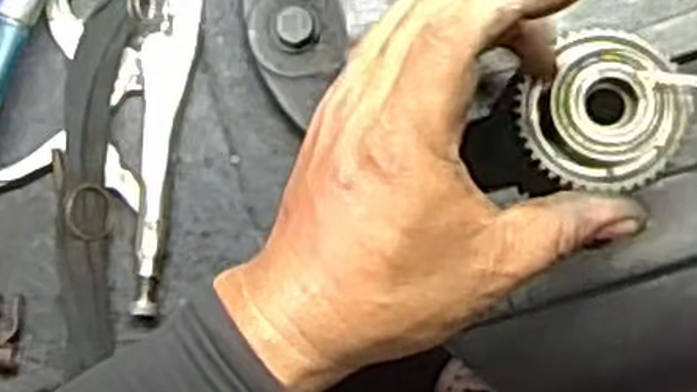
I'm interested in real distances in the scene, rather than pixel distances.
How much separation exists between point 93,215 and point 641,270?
1.203 feet

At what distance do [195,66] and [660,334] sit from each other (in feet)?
1.198

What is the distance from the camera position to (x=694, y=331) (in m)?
0.456

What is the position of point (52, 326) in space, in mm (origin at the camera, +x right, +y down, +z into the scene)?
(-198, 88, 688)

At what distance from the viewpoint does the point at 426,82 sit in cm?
35.2

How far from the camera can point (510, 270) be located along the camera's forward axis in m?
0.387

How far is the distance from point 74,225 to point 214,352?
30.0 cm

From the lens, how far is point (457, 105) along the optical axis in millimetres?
353

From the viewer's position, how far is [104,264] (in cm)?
67.9

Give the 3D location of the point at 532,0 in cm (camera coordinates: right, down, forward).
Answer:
(5.7, -6.2, 34.7)

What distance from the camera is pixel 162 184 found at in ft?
2.226

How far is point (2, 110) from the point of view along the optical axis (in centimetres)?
69.6

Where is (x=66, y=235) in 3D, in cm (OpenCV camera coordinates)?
(-18.4, 2.6, 67.1)

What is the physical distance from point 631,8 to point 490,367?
0.155 metres

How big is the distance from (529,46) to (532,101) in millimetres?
24

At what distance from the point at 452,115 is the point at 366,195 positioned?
0.040m

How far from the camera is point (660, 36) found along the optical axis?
0.444m

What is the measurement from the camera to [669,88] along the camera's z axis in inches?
15.70
